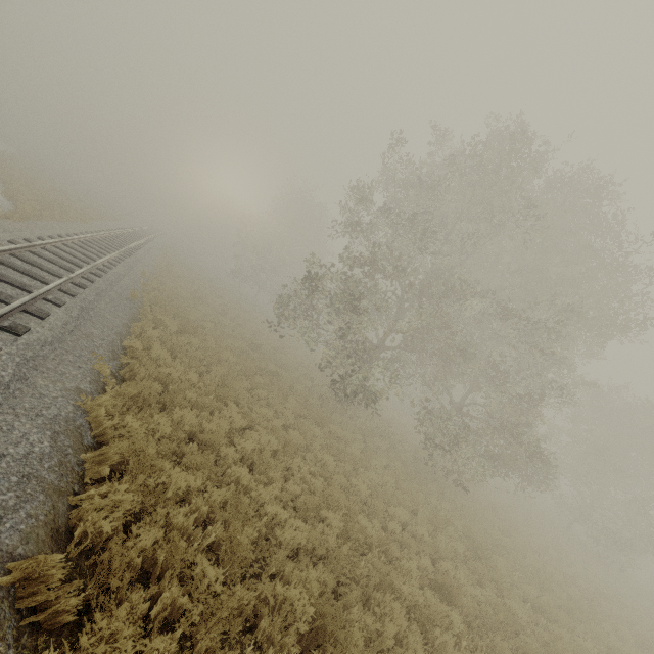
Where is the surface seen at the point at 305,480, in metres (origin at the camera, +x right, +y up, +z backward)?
(-0.58, -4.09, -8.70)

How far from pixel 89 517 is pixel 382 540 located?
6267mm

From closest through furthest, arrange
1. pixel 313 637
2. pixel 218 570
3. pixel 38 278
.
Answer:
pixel 218 570 → pixel 313 637 → pixel 38 278

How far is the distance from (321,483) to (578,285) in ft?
49.6

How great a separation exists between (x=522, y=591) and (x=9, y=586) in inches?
525

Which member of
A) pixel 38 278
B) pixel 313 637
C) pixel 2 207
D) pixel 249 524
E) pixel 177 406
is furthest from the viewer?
pixel 2 207

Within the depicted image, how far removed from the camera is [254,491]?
266 inches

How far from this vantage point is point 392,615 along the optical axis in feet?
18.4

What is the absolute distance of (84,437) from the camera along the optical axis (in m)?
5.33

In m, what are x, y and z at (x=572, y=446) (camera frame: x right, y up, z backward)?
(19.15, -9.28, -25.48)

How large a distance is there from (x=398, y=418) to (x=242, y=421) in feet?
66.3

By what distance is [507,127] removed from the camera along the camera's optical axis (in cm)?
1563

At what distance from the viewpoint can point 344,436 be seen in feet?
45.6

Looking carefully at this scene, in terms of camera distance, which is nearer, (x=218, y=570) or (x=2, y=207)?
(x=218, y=570)

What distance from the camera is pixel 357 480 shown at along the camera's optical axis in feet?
33.9

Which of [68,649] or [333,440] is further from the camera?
[333,440]

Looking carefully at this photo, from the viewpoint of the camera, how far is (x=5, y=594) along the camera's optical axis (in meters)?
3.01

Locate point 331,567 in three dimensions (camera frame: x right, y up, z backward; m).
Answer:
(0.09, -4.50, -6.12)

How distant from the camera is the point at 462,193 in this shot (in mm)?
16344

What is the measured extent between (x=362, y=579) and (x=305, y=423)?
5.25 metres

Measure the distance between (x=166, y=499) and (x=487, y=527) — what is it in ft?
46.3

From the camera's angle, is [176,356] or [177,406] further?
[176,356]
